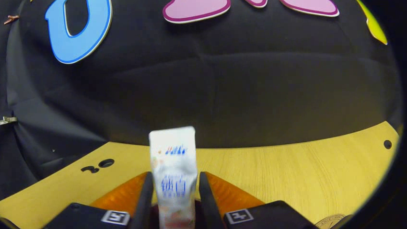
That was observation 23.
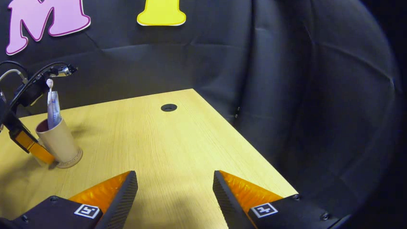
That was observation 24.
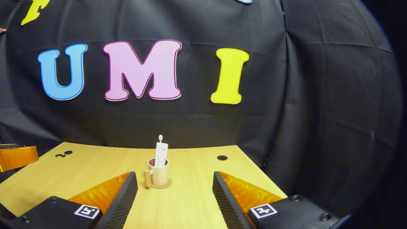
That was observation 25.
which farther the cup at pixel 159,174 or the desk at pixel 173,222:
the cup
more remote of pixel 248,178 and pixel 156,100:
pixel 156,100
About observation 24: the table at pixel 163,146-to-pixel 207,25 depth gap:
13.8 cm
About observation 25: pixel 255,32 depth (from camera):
70.9 cm
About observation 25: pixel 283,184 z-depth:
75.7 cm
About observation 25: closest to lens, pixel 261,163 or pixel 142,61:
pixel 142,61
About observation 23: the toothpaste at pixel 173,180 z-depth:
12.0 cm
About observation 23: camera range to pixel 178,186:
11.8 cm
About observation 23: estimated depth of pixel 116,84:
31.8 cm
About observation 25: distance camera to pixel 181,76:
68.3 cm
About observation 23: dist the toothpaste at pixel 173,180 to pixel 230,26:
26.2 cm
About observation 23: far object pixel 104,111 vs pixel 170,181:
pixel 104,111
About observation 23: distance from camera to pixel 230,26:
22.0 cm
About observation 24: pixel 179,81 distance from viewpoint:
61.3 cm
